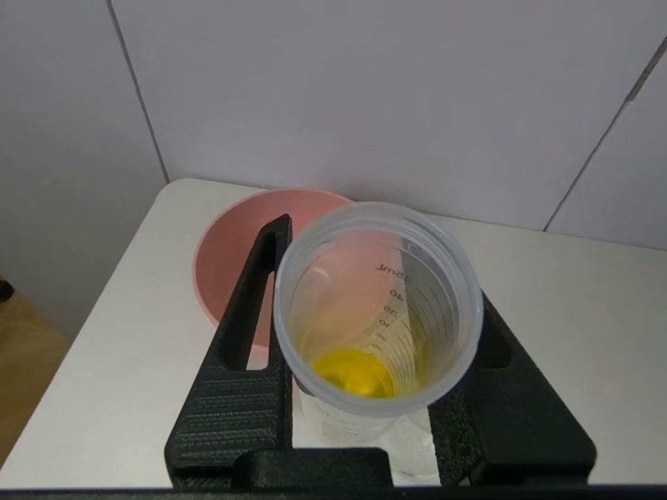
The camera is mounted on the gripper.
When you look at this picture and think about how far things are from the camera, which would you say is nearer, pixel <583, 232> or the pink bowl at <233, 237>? pink bowl at <233, 237>
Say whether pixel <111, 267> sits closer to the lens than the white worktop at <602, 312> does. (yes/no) no
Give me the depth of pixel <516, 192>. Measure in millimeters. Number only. 419
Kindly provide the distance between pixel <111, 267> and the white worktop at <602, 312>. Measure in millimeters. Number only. 636
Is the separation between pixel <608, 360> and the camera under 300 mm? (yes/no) no
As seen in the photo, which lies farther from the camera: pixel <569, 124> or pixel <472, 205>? pixel <472, 205>
